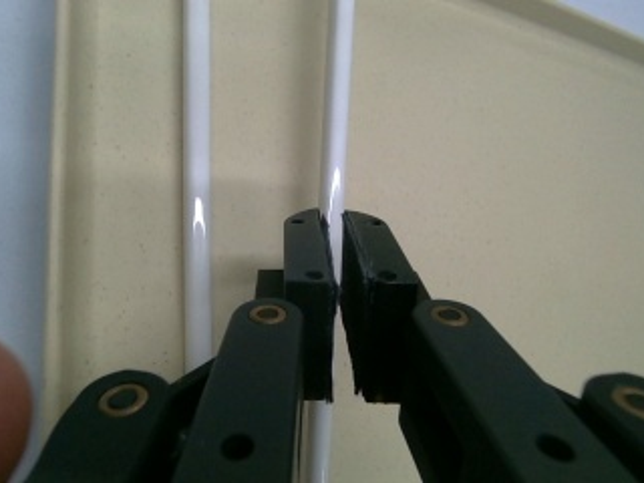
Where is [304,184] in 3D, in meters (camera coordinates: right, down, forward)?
(-0.005, -0.017, 0.132)

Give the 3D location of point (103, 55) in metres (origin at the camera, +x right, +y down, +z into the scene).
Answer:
(-0.056, -0.048, 0.107)

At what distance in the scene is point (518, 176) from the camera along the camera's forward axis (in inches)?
7.44

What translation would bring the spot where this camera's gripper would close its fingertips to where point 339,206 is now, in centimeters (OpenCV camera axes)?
(0.4, -1.2, 1.1)

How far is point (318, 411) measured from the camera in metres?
0.10

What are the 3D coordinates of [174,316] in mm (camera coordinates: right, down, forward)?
(-36, 18, 104)

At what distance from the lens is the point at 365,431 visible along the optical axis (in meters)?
0.13

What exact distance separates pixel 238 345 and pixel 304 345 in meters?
0.02

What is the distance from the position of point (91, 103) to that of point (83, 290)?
46mm

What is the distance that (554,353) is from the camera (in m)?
0.18

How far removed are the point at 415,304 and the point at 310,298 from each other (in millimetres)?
18

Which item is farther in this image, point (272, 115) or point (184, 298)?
point (272, 115)

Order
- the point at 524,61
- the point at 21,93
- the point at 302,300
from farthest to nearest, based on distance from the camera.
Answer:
the point at 524,61
the point at 21,93
the point at 302,300

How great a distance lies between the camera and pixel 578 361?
18.5 centimetres

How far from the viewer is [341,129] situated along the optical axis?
136 millimetres

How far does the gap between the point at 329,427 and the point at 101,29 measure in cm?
11.6

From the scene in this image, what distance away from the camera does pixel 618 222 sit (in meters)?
0.22

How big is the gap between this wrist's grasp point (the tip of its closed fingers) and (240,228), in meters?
0.03

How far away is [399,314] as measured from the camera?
0.256 feet

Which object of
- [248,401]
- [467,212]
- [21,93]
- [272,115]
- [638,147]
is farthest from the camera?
[638,147]

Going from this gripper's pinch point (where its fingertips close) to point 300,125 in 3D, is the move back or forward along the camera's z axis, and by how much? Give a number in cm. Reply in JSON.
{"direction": "forward", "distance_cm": 2.5}

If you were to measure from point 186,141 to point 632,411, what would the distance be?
10.4cm

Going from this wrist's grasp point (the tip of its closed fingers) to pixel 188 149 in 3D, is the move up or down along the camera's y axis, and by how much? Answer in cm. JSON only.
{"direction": "up", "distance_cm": 2.6}

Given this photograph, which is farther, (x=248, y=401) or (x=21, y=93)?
(x=21, y=93)

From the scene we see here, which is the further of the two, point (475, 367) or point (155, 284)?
point (155, 284)

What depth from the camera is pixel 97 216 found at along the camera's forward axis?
0.10 meters
